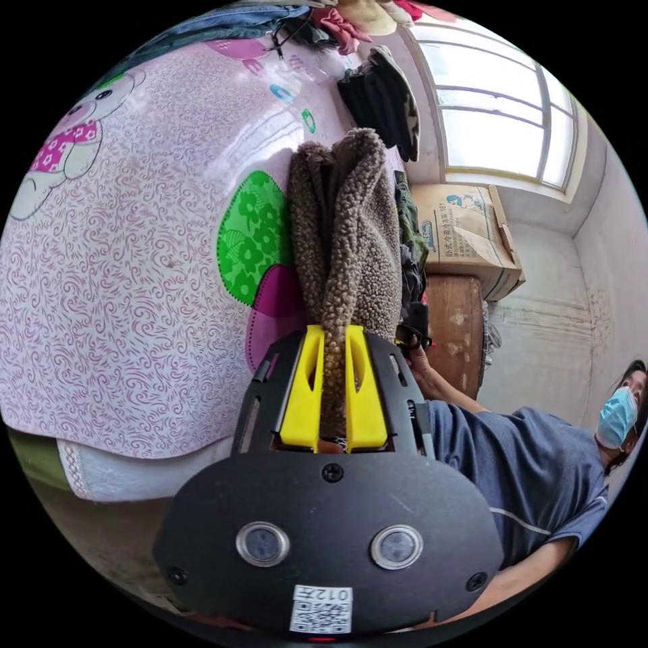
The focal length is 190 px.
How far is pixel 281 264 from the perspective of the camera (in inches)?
6.82

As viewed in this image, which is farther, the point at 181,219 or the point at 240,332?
the point at 240,332

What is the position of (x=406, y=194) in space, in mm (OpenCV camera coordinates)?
(410, -713, 795)

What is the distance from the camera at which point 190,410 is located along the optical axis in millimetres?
98

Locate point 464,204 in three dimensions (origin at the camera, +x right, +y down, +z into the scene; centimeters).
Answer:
(127.3, -116.9, 124.9)

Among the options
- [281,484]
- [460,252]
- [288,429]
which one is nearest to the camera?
[281,484]

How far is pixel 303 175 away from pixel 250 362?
18.7 centimetres

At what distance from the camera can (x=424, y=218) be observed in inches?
53.26

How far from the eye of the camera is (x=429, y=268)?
131.0cm

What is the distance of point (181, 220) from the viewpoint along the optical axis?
0.277ft

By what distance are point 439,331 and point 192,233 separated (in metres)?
1.441

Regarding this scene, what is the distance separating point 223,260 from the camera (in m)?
0.118

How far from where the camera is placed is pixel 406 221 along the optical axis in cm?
77.1

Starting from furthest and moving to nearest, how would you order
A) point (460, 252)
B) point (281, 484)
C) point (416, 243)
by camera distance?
point (460, 252) → point (416, 243) → point (281, 484)

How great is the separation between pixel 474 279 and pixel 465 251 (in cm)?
22.5

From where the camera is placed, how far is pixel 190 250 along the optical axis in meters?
0.094

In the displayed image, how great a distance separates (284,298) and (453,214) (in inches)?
72.76

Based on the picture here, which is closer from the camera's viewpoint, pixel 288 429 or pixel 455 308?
pixel 288 429

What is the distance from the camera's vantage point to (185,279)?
0.095m

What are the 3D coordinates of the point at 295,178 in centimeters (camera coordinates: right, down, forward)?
(-3.2, -15.5, 15.6)

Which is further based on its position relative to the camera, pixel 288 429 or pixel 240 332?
pixel 240 332

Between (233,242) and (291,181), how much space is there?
104 millimetres
